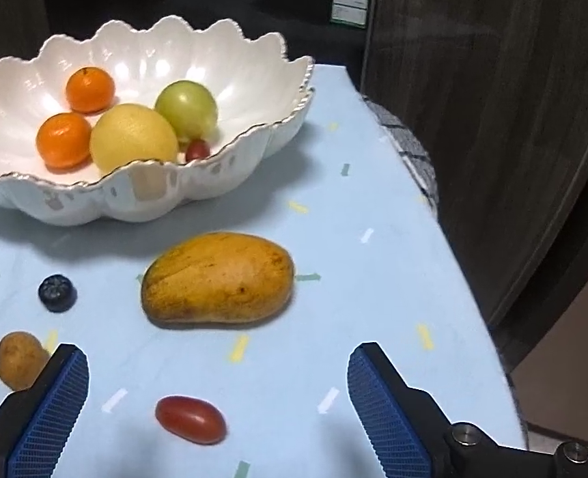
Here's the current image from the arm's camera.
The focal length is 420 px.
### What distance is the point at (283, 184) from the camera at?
0.295 m.

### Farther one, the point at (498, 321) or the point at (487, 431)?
The point at (498, 321).

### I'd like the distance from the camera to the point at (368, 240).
0.260 m.

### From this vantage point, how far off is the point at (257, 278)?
0.192 m.

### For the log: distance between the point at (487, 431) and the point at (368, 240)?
0.135 m.

